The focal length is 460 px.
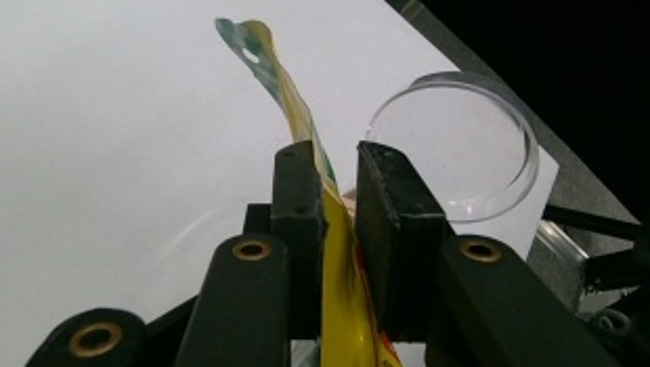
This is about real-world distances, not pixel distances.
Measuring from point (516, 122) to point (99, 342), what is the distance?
0.18 m

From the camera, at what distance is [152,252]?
0.28 metres

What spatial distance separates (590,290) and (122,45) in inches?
59.47

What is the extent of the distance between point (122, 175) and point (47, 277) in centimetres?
7.6

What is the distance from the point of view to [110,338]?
60mm

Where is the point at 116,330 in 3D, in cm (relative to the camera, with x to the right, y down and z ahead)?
(-2.8, 2.0, 5.9)

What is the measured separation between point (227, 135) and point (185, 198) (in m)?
0.06

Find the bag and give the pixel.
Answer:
(294, 97)

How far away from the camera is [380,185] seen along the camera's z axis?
0.09 metres

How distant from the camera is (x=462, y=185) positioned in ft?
0.77

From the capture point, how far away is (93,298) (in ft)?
0.85

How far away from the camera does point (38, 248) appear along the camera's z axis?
0.25 meters

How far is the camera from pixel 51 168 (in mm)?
270

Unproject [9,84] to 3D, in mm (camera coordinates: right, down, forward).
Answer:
(-203, -63, 275)

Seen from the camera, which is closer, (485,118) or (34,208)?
(485,118)

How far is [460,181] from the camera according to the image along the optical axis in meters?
0.23

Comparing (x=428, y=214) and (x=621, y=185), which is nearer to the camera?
(x=428, y=214)

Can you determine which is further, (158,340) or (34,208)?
(34,208)
